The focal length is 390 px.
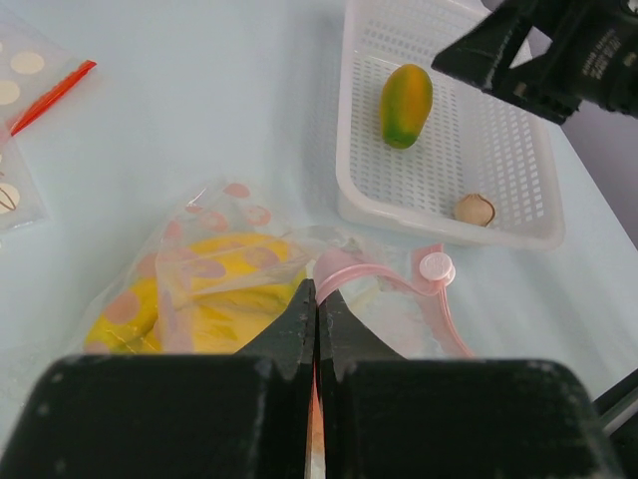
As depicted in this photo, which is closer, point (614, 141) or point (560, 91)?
point (560, 91)

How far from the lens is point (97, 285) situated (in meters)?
0.341

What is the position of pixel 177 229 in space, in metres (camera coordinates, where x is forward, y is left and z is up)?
(0.356, 0.127, 0.010)

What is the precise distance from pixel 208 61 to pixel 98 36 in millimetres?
119

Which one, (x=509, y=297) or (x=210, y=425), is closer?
(x=210, y=425)

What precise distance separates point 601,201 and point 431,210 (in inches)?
12.81

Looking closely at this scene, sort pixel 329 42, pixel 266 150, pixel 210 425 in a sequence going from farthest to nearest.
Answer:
pixel 329 42, pixel 266 150, pixel 210 425

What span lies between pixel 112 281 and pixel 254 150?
202 mm

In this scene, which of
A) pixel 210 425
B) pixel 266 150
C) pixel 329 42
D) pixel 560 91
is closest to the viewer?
pixel 210 425

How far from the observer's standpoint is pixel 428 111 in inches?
19.25

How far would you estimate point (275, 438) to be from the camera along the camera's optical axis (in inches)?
1.70

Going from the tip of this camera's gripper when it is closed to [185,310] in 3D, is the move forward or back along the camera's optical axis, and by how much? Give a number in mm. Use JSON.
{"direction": "forward", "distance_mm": 140}

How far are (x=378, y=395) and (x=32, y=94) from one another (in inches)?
19.05

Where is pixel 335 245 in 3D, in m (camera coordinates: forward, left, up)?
(0.425, -0.018, -0.006)

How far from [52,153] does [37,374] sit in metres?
0.202

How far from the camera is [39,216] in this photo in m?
0.348

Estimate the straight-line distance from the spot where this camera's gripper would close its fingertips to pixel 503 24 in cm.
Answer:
27.3

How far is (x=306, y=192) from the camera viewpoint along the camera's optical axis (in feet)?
1.455

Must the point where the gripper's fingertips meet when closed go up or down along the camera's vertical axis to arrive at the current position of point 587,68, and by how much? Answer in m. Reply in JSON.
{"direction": "up", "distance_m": 0.139}

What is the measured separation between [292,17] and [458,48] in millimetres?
302

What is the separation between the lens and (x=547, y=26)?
0.287 metres

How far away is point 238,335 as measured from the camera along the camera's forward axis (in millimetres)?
295

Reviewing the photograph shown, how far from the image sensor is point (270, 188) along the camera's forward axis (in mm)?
432

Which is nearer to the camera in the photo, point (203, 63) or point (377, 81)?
point (203, 63)

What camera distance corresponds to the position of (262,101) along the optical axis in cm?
47.5

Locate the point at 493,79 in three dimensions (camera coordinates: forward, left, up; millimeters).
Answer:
(314, -141, 129)

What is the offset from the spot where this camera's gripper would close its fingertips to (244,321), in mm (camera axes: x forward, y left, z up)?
(150, 54, -44)
